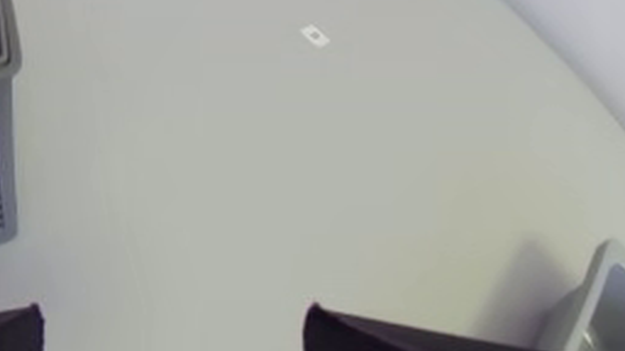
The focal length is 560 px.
What is the true 3D distance from the tray seen at <621, 308> to the surface at <303, 215>, in centimetres? Answer: 21.9 cm.
Need depth of the tray seen at <621, 308> from the camera. In centimetres, please. Answer: 31.4 cm.
Let me know the depth of the surface at <562, 110>. In centimetres, please. Answer: 47.3 cm.
